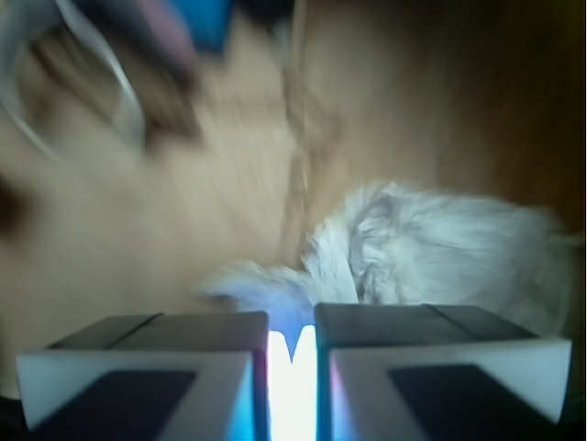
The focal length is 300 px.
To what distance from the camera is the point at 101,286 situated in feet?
0.33

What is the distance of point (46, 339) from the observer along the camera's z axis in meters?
0.09

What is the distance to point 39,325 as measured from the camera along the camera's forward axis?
0.09 metres

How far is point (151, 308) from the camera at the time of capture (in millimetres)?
103
